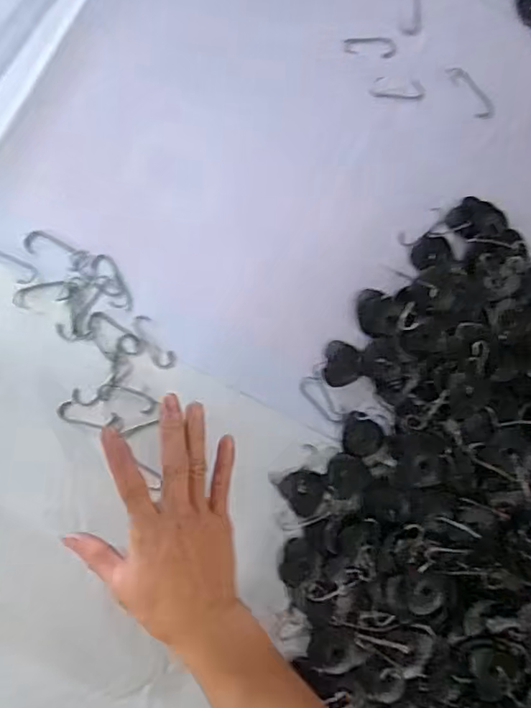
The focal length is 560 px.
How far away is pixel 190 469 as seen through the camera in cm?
39.7

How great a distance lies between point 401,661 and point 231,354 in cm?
27.1

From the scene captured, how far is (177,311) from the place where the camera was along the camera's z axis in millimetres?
435

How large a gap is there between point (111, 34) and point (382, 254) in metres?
0.27

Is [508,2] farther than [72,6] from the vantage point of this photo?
Yes

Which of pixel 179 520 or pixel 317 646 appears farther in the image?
pixel 317 646

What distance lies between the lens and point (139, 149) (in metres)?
0.42

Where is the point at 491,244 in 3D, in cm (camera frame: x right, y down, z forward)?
(18.4, -9.0, 45.4)

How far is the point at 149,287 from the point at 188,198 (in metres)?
0.07

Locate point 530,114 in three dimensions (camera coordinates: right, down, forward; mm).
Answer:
(227, -205, 471)

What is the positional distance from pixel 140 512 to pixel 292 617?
158 millimetres

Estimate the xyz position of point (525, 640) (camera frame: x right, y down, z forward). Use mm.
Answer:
(200, 220, 438)

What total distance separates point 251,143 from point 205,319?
0.14 metres

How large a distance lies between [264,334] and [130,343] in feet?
0.34

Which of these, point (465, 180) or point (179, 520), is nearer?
point (179, 520)

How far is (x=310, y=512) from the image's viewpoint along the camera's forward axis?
0.45 metres

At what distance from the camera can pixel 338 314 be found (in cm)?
44.9

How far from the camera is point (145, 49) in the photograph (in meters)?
0.42

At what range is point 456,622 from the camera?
444 millimetres

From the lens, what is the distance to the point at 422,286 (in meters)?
0.45

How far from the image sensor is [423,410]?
44.4cm
